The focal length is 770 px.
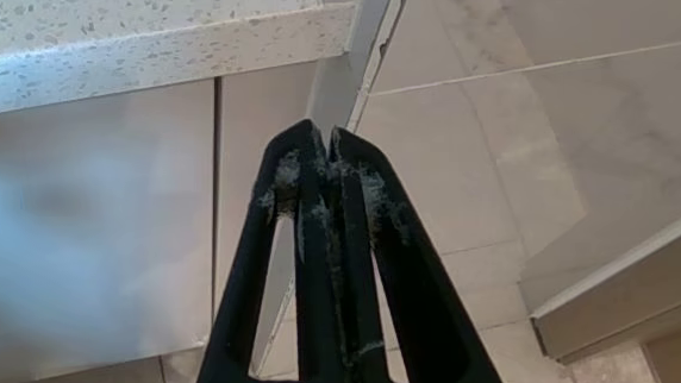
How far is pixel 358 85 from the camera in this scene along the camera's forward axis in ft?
1.09

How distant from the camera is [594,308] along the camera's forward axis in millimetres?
947

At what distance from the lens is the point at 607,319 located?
0.93m

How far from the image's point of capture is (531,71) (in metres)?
0.38

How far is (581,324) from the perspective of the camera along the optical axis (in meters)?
0.98

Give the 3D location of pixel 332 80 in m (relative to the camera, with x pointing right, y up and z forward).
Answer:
(-0.004, 0.052, 0.368)

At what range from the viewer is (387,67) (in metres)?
0.33

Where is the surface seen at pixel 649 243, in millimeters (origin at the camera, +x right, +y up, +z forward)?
(310, -53, 813)

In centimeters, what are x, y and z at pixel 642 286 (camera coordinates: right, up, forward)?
(32.0, -10.2, 85.9)

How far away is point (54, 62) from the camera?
0.941ft

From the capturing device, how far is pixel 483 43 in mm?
338

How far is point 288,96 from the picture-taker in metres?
0.41
